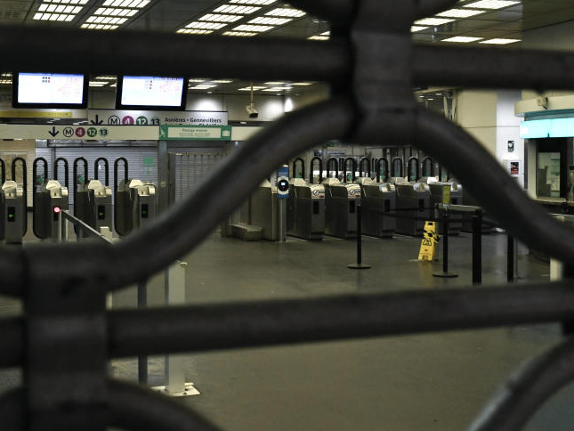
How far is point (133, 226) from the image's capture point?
15271 mm

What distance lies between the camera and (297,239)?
14.7 m

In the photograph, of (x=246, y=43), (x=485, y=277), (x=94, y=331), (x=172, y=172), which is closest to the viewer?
(x=94, y=331)

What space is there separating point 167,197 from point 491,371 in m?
10.5

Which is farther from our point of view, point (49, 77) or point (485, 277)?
point (49, 77)

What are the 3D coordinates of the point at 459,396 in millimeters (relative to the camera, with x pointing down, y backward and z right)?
(1178, -4711, 1123)

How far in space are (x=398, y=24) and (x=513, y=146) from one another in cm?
1872

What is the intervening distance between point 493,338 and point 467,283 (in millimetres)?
2650

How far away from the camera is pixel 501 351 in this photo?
5.74 meters

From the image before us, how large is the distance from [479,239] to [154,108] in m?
6.98

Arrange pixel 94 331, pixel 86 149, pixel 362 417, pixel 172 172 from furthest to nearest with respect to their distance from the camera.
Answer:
pixel 86 149 > pixel 172 172 > pixel 362 417 > pixel 94 331

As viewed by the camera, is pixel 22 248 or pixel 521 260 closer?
pixel 22 248

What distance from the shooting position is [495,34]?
1563 centimetres

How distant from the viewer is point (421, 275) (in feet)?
31.4

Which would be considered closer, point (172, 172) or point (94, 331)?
point (94, 331)

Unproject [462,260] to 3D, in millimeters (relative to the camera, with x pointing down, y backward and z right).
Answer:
(681, -10977, 2655)

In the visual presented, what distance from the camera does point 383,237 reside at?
48.7ft

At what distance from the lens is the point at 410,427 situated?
4150mm

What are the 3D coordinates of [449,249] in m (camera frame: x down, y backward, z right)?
(0.58, -12.35, 2.78)

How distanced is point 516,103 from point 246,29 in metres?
5.77

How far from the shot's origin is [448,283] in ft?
29.8

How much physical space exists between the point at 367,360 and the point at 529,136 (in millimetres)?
9590

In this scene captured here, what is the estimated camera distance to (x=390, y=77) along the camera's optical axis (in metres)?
0.44
